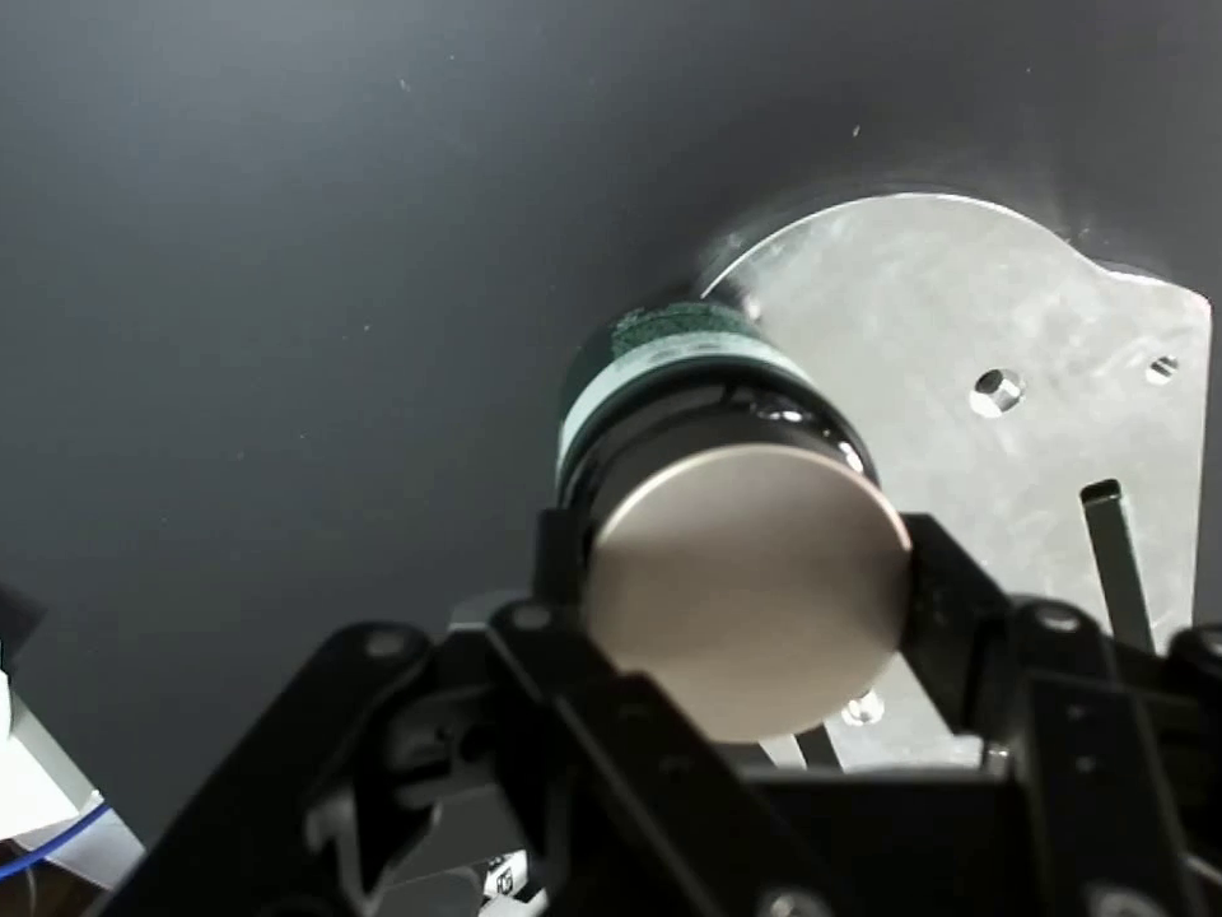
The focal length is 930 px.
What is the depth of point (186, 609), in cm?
35.5
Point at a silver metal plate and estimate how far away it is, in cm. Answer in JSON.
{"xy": [1004, 358], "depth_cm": 27.6}
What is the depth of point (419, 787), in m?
0.12
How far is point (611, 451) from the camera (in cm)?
16.8
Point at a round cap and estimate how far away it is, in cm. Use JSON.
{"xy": [750, 558], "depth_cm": 15.1}
